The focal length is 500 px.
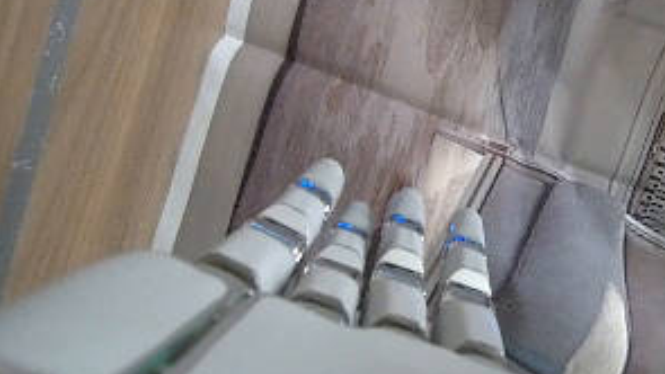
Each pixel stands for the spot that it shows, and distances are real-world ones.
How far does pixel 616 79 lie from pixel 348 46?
25.3 cm

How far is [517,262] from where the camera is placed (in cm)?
42.4

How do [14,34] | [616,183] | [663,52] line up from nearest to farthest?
[14,34] → [663,52] → [616,183]

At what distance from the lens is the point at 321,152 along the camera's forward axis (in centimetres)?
45.2

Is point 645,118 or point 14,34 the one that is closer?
point 14,34

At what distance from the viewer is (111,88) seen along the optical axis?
0.35 metres

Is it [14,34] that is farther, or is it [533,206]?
[533,206]

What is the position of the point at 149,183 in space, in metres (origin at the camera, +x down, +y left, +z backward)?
(-0.001, 0.130, -0.435)

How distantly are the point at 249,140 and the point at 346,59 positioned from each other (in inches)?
4.25

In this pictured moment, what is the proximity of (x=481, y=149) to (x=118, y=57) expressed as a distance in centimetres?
28.5

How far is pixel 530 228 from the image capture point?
17.10 inches

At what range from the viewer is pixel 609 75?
0.43 metres

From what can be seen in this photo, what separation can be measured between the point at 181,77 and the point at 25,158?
0.16 m

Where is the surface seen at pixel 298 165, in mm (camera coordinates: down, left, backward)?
(-17, 24, -454)

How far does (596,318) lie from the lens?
1.366 feet

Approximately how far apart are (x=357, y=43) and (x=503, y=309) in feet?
0.86

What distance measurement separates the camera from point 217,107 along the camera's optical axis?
18.44 inches

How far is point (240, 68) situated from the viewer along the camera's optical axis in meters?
0.47

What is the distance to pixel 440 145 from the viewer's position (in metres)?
0.46

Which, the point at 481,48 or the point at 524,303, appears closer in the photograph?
the point at 524,303

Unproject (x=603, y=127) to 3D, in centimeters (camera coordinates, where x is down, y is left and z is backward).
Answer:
(-5.5, -25.9, -43.7)

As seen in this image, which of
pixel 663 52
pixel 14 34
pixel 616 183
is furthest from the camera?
pixel 616 183

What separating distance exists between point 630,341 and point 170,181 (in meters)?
0.43
